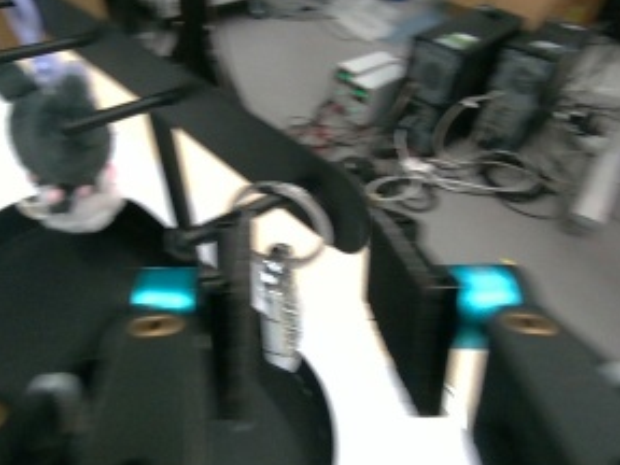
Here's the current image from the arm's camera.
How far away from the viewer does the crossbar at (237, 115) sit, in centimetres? ~14.1 cm
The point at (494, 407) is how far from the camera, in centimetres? ~6.7 cm
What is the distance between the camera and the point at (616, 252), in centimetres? ~135.9 cm
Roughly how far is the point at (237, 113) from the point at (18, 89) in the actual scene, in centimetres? ~19.0 cm
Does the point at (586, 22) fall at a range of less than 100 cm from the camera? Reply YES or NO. NO
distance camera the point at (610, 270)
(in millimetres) ~1315 mm
